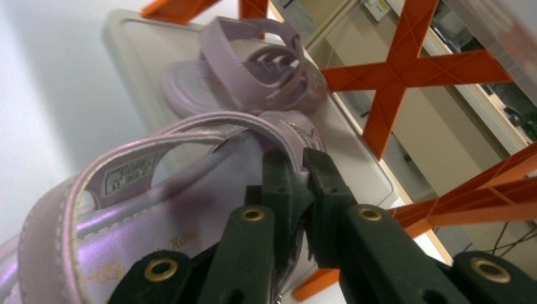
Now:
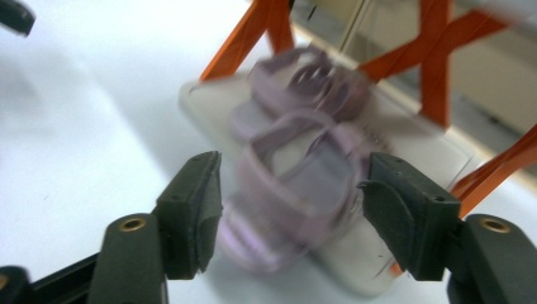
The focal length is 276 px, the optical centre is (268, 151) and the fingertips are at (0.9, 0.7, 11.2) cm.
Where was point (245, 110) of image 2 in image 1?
[185, 70]
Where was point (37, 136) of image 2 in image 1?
out of view
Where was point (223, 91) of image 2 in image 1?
[165, 38]
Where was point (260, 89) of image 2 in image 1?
[211, 52]
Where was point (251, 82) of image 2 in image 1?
[201, 39]
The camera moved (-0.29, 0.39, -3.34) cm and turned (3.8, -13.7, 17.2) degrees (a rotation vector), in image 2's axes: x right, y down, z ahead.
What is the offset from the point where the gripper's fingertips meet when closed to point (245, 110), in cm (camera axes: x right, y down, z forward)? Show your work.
Same point in image 1: (185, 70)
Lens distortion: small
Corrected for the turn = (185, 70) rotated by (-3.8, 13.7, -17.2) degrees = (237, 110)
Disparity in x = 237 - 245 = -8 px, too small to triangulate
Depth ~ 24.4 cm
Right of the camera = (x - centre x) * depth / focal length = (245 - 268) * 24.4 / 276 = -2.0 cm
Down from the camera = (y - centre y) * depth / focal length = (110 - 151) * 24.4 / 276 = -3.6 cm
Offset = (right, down, depth) - fingertips = (-2.0, -3.6, 24.4) - (0.9, 0.7, 11.2) = (-2.9, -4.3, 13.2) cm
Between the fingers? no
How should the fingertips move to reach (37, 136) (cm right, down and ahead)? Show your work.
Same point in image 1: out of view, so can't triangulate
Depth ~ 20.3 cm
Right of the camera = (x - centre x) * depth / focal length = (37 - 268) * 20.3 / 276 = -17.0 cm
Down from the camera = (y - centre y) * depth / focal length = (136 - 151) * 20.3 / 276 = -1.1 cm
Offset = (right, down, depth) - fingertips = (-17.0, -1.1, 20.3) - (0.9, 0.7, 11.2) = (-17.9, -1.8, 9.1) cm
Between the fingers? no
